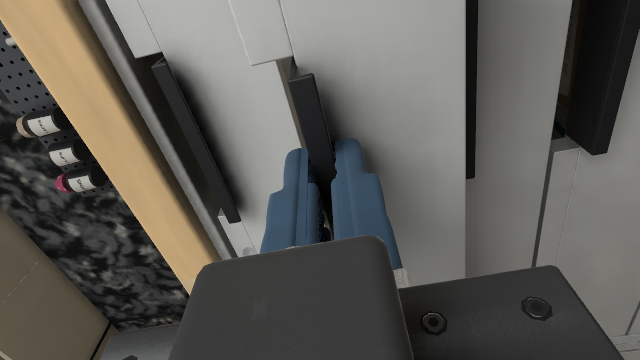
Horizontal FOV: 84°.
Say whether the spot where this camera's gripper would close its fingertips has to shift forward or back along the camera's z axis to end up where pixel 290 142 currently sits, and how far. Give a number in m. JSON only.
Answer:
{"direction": "forward", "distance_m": 0.083}

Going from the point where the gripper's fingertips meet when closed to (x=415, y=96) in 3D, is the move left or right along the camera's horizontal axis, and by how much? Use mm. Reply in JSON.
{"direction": "right", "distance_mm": 34}

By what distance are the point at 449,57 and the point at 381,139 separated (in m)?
0.041

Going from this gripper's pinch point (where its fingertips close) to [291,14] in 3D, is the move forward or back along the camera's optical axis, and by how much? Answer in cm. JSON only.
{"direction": "back", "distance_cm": 3.3}

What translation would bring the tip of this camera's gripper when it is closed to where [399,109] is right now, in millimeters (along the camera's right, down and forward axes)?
(29, -24, -13)

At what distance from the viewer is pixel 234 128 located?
0.770 feet

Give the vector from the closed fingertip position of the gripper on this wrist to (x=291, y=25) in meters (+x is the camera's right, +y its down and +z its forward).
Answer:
(-0.014, -0.050, -0.031)

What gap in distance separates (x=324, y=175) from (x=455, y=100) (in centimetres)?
6.1

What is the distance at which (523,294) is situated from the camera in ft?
0.213

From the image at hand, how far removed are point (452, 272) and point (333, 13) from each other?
152 mm

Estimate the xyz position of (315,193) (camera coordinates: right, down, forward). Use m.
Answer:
(-0.002, 0.005, 0.125)

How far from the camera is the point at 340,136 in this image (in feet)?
0.499

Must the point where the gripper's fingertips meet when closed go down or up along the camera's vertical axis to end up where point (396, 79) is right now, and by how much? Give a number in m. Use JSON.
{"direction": "up", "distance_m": 0.035}

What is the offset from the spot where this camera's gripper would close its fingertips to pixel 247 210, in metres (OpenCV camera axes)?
(-0.059, 0.028, 0.116)

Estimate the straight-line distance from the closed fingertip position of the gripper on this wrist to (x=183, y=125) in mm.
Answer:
107

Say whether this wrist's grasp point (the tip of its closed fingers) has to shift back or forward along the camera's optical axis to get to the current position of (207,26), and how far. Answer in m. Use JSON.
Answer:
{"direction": "forward", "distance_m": 0.041}

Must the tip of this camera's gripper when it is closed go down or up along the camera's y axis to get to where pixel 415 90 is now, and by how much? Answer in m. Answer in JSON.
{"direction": "up", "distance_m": 0.031}

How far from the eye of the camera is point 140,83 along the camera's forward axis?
21.9 cm

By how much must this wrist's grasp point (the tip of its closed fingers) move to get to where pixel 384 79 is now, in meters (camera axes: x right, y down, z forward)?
(0.021, -0.034, -0.020)

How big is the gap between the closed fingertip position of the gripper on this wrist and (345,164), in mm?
27
